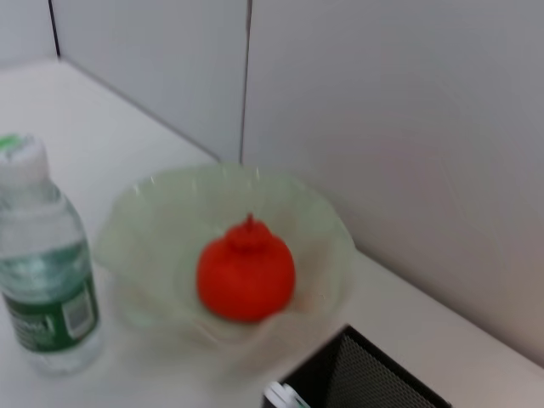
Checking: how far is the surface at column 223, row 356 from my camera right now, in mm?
Around 414 mm.
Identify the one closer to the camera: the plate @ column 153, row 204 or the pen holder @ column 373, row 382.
Pretty sure it's the pen holder.
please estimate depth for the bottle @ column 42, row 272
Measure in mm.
Approximately 327 mm.
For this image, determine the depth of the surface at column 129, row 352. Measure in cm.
Roughly 41.0 cm.
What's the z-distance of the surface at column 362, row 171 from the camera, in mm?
It's roughly 489 mm from the lens.
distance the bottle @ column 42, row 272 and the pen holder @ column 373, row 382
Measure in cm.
I get 21.5 cm.
